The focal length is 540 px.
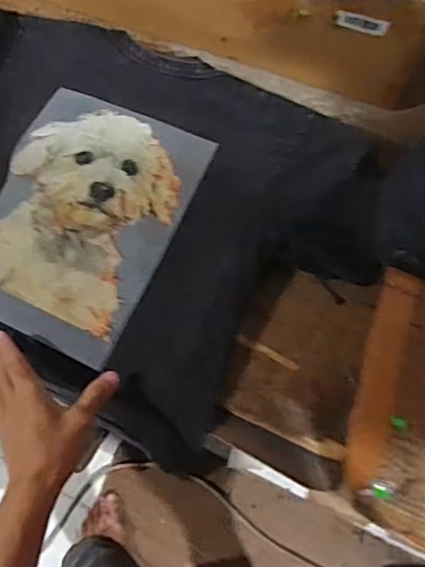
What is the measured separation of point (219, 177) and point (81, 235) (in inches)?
6.87

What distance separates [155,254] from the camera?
1.962 ft

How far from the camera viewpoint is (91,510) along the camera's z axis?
4.326 feet

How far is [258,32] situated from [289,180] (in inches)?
7.62

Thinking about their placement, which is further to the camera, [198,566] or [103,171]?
[198,566]

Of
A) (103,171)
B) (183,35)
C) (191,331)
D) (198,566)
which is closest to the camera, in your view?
(191,331)

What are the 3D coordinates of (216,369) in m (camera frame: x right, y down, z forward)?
(0.002, 0.082, 0.557)

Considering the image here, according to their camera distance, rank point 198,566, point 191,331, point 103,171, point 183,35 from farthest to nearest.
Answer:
point 198,566 > point 183,35 > point 103,171 > point 191,331

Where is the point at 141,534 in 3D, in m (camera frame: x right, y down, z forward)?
(-0.168, 0.557, 1.316)

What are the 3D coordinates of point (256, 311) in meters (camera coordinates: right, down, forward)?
(0.044, 0.026, 0.588)

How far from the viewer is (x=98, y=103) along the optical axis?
25.89 inches

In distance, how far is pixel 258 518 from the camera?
136.1 centimetres

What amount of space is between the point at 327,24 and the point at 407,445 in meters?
0.435

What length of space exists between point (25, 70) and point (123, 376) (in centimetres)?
41.0

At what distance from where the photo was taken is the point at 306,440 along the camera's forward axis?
0.555 m

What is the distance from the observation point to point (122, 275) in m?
0.590

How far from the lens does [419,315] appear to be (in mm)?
485

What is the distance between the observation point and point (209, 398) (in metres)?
0.557

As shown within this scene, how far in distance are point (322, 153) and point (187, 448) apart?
1.172 feet

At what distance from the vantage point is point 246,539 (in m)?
1.352

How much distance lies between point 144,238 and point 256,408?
0.210 m

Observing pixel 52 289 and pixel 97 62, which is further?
pixel 97 62
